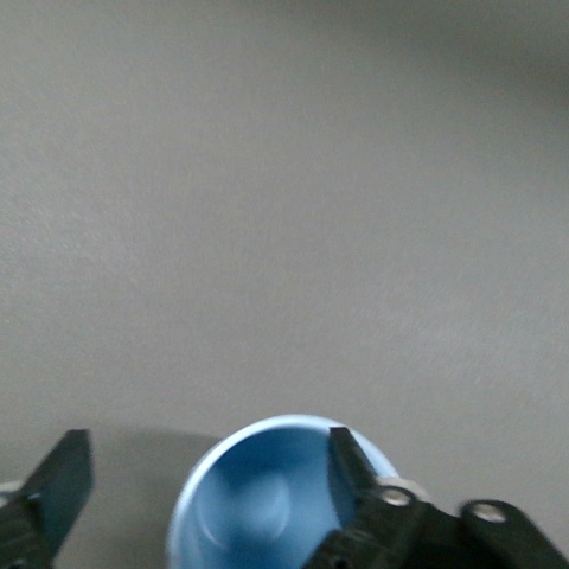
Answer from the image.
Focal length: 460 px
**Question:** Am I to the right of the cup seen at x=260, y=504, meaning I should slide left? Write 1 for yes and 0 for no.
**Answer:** 0

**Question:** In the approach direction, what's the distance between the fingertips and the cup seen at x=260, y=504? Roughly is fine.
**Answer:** about 0.07 m

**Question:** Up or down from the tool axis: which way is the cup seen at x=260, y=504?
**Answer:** down

